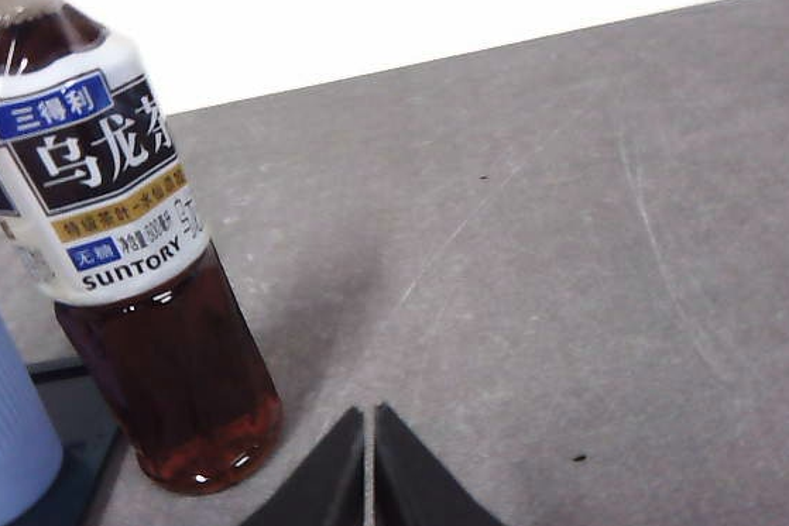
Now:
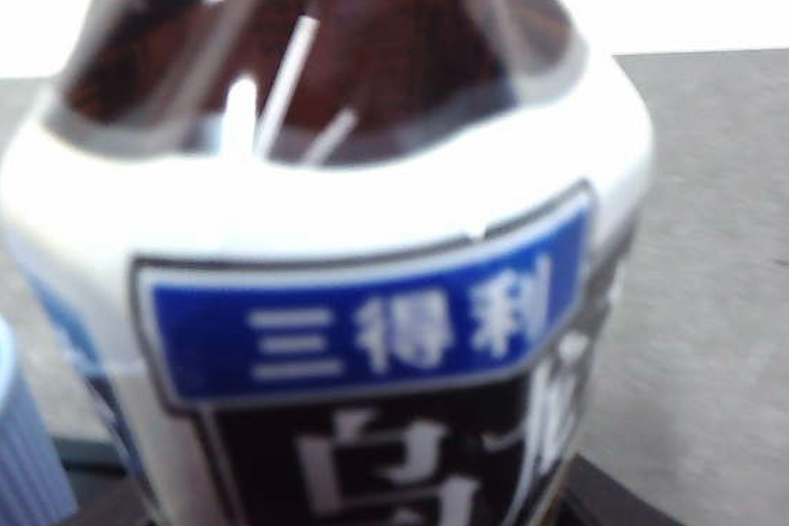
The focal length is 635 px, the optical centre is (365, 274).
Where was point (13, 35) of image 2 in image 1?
out of view
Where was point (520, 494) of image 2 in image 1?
on the gripper
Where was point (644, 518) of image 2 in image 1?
on the gripper
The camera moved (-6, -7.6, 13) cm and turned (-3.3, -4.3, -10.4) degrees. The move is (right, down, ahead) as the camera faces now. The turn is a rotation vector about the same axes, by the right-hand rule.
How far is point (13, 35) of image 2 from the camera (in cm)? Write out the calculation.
Match in image 1: out of view, so can't triangulate
Depth ≈ 57.9 cm
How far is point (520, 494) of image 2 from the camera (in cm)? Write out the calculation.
Match in image 1: it moves with the camera, so can't triangulate
Depth ≈ 7.8 cm
